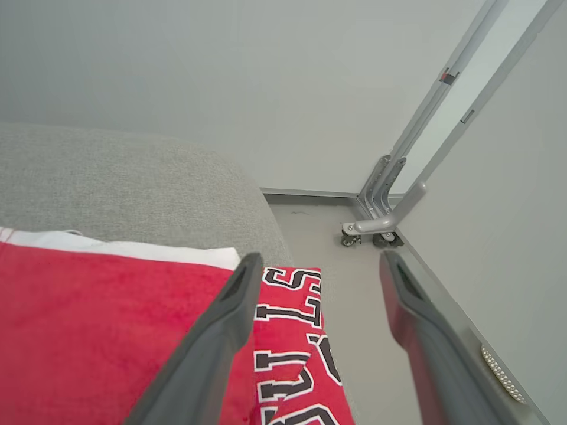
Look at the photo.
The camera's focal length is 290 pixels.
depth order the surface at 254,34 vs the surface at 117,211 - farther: surface at 254,34
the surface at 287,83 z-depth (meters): 0.636
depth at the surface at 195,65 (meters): 0.574
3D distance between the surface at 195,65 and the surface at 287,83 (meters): 0.181
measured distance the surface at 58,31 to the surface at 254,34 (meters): 0.304
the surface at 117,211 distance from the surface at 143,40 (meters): 0.407
